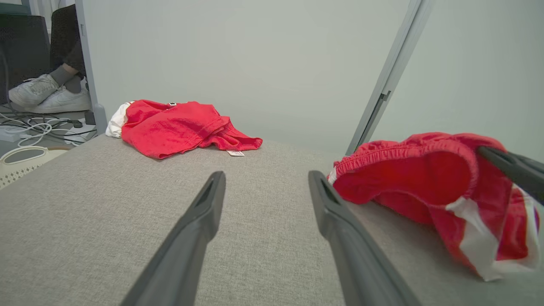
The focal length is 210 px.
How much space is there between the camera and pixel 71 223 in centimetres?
20.6

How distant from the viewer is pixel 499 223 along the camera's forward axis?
0.192m

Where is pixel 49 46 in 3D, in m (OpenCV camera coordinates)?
(-1.241, -0.650, 1.071)

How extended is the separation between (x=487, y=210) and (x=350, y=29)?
1.953 ft

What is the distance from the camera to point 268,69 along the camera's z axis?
0.666m

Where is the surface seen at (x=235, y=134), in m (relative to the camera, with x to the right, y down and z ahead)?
(-0.074, -0.059, 0.419)

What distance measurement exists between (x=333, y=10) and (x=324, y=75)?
174 mm

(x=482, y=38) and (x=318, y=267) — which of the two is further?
(x=482, y=38)

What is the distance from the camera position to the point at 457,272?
9.44 inches

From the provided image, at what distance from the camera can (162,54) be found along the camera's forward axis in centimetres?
66.1

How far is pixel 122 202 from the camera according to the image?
0.239 m

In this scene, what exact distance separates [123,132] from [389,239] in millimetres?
448

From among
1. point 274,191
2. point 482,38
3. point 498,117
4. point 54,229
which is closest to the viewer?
point 54,229

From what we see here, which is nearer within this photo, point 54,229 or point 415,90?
point 54,229

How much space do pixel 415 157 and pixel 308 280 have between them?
0.178m

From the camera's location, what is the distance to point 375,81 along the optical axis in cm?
66.4

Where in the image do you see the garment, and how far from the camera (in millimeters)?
(407, 178), 256 millimeters

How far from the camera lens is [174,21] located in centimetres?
61.2
